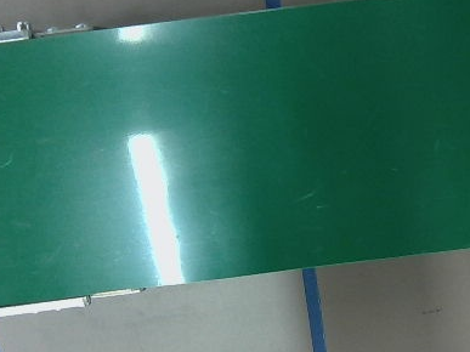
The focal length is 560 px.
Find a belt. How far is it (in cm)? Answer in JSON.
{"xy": [298, 140], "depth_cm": 32.4}
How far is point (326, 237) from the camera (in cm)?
33.4
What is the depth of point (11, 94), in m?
0.31
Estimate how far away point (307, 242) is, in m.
0.33
